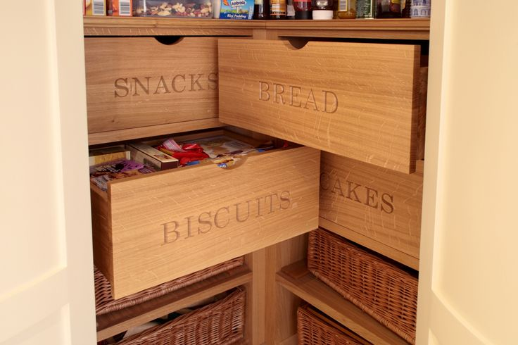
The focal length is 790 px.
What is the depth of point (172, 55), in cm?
163.5
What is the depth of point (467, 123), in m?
1.036
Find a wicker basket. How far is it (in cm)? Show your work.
Pixel: (153, 291)
Edge pixels: (95, 301), (241, 265)
Apparent span = √((241 - 95)² + (301 - 265)²) = 150 px
Actual span ≈ 34.0 cm
Distance from the camera = focal length × actual span / apparent span = 790 × 34.0 / 150 = 179.1 cm
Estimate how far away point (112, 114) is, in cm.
157.7
